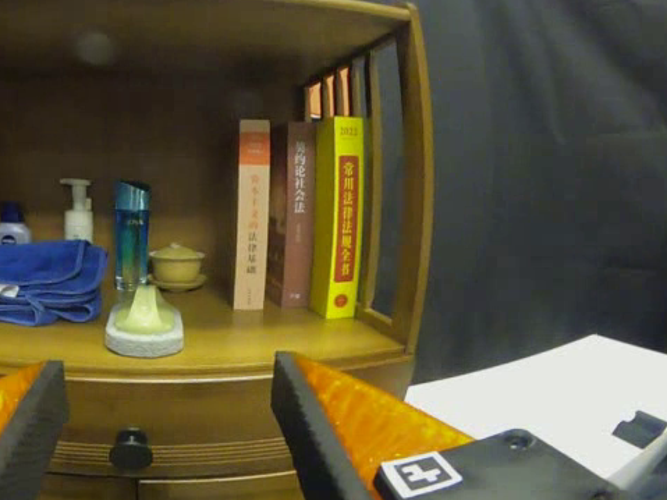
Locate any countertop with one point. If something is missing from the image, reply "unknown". (236, 346)
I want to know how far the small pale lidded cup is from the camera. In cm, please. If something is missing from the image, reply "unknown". 65.3 centimeters
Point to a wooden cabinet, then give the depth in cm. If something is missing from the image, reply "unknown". (138, 394), 36.7 centimeters
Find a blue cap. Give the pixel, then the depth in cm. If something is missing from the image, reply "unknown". (10, 226), 57.5 centimeters
